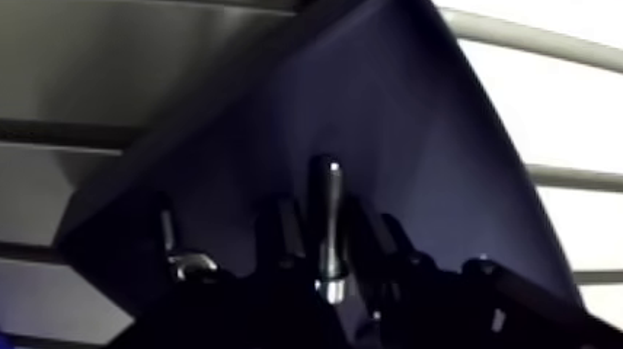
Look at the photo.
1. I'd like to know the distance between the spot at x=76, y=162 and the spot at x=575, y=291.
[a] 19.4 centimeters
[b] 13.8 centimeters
a
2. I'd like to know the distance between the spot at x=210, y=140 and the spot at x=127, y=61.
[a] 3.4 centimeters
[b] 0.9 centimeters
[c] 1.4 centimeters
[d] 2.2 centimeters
a
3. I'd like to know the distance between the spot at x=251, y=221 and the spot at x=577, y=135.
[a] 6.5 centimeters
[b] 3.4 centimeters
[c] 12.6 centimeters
c
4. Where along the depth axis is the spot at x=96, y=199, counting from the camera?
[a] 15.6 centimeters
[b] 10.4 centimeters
a
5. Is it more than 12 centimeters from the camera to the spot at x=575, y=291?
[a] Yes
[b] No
a
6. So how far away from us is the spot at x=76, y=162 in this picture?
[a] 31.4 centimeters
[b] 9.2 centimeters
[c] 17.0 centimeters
c
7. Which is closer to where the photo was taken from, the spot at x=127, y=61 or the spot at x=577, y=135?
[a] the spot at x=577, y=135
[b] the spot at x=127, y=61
b
